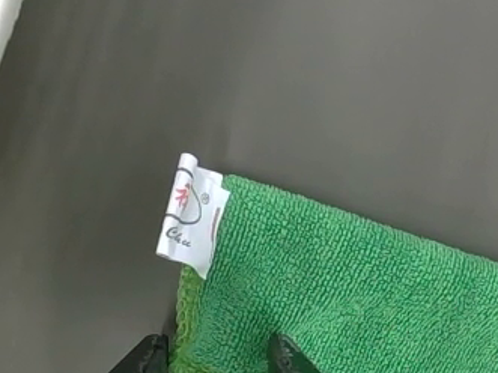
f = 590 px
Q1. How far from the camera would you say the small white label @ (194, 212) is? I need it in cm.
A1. 14.9 centimetres

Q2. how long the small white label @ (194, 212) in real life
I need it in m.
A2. 0.025 metres

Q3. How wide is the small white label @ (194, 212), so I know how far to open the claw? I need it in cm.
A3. 1.3 centimetres

